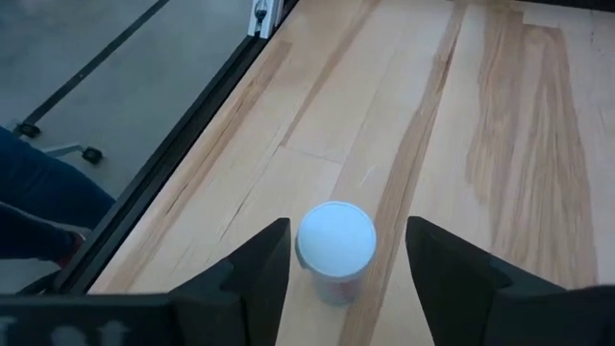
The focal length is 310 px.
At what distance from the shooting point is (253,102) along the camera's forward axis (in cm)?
22.4

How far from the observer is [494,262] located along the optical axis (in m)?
0.070

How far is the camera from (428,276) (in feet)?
0.281

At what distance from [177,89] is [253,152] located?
4.023ft

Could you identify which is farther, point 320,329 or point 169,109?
point 169,109

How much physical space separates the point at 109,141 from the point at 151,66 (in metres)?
0.413

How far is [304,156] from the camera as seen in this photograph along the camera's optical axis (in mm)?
196

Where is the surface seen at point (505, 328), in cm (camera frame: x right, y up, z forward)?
(3.6, -2.8, 5.6)

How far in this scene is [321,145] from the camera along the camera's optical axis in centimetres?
20.0

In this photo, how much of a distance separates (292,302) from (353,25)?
0.227 m

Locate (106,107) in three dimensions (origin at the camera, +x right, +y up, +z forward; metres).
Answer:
(-0.821, 0.270, 1.248)

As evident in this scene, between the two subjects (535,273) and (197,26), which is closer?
(535,273)

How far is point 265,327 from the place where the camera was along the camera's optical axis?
75 millimetres

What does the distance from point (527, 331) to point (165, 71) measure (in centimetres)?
151.7

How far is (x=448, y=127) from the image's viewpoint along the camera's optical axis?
0.663 ft

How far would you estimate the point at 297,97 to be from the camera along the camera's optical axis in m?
0.224

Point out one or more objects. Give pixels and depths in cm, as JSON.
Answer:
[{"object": "black frame rail", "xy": [167, 161], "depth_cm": 20.0}, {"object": "medicine bottle", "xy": [334, 243], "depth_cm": 10.3}]
